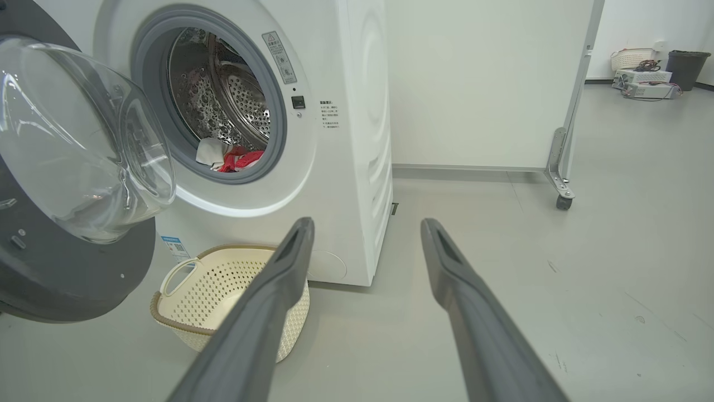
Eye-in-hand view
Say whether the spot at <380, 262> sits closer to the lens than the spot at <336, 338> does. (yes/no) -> No.
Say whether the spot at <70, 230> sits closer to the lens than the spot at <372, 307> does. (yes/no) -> Yes.
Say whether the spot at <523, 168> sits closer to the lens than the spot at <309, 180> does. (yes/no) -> No.
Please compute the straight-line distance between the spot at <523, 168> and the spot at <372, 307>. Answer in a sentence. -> The spot at <523, 168> and the spot at <372, 307> are 31.7 inches apart.
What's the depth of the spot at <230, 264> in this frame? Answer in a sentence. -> The depth at the spot at <230, 264> is 26.5 inches.
